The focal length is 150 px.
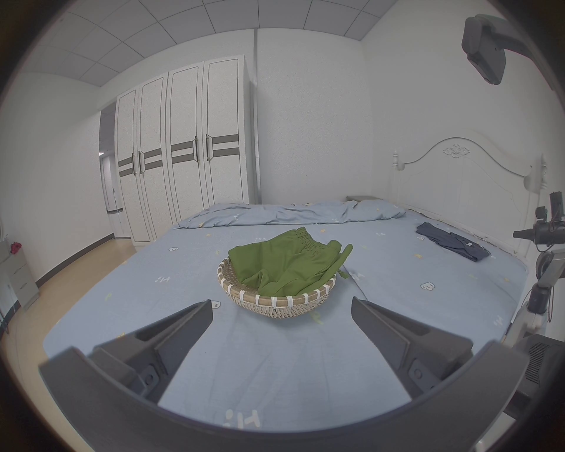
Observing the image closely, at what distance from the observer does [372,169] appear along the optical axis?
6.128ft

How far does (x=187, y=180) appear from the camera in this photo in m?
1.292

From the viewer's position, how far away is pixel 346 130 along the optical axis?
168.5cm

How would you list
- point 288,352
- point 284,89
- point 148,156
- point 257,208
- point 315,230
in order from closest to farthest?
point 288,352 → point 315,230 → point 257,208 → point 148,156 → point 284,89

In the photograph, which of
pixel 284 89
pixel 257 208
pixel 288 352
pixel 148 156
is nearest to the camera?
pixel 288 352

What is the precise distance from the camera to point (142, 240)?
145.2cm

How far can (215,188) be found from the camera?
4.405 feet

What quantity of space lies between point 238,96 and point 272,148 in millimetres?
733

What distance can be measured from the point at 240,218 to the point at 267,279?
660mm

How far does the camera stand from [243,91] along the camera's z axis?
1.062 metres

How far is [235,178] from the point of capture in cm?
132.7

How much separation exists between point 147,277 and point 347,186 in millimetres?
2145

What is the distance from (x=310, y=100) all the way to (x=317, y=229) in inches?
68.81

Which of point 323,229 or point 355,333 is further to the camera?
point 323,229

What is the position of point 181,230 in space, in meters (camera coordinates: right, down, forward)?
(-0.642, 0.028, 0.861)

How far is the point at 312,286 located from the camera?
288mm

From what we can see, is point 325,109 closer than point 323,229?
No

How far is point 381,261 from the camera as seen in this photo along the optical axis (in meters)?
0.476

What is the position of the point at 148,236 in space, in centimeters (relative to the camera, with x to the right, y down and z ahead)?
(-158.8, 11.9, 144.4)

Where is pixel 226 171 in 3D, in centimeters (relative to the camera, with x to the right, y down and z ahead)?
(-50.8, -50.4, 129.8)

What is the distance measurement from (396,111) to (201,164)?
6.836ft

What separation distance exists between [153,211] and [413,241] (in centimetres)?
219.7

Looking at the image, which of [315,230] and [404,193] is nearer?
[315,230]
